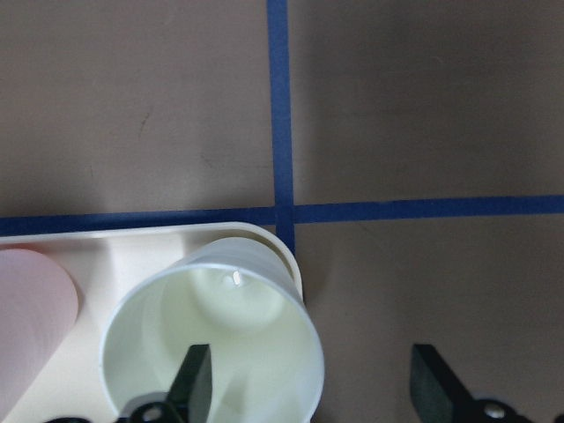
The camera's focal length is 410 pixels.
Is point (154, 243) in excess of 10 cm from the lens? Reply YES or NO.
YES.

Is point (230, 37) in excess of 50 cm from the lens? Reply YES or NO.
NO.

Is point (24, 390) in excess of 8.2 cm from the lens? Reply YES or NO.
YES.

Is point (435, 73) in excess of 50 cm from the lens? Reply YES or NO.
NO.

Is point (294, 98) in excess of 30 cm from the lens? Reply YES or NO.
NO.

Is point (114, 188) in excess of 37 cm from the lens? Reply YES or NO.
NO.

